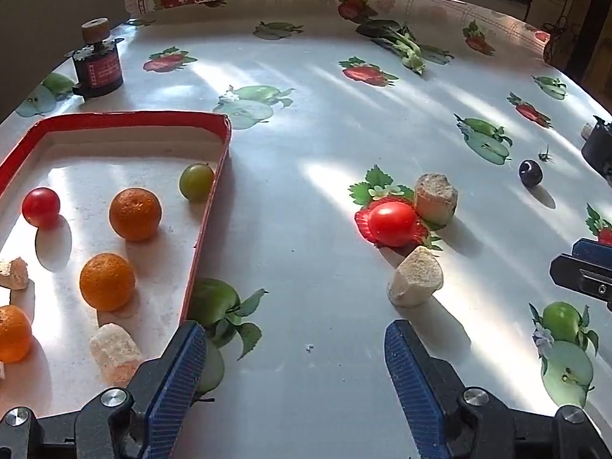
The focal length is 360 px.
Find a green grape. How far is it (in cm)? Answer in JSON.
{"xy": [197, 177], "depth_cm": 24.8}
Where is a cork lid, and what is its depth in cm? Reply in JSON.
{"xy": [95, 30], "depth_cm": 31.1}
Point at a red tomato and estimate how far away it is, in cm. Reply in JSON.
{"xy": [40, 208], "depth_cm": 21.6}
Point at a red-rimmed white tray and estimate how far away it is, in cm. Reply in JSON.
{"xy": [85, 156], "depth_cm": 28.6}
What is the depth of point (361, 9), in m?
0.568
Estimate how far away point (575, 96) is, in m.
0.487
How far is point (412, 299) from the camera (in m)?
0.208
